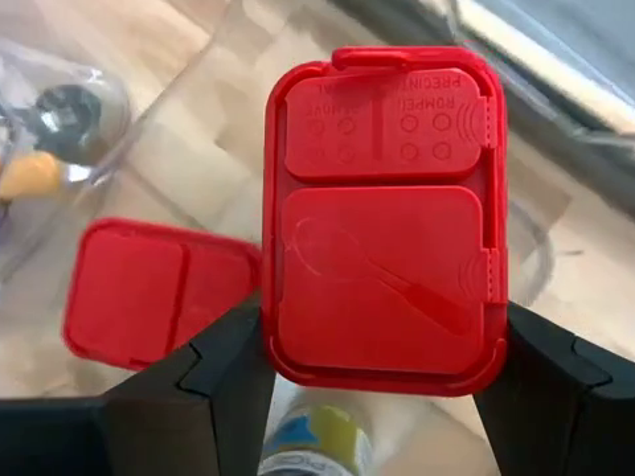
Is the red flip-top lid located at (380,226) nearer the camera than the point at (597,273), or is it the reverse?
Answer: red flip-top lid located at (380,226)
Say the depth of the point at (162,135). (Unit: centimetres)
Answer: 24
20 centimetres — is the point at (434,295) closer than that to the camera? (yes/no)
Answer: Yes
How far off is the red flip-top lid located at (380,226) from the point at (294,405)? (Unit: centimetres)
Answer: 16
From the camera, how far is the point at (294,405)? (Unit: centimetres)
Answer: 21
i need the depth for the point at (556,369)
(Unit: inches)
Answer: 3
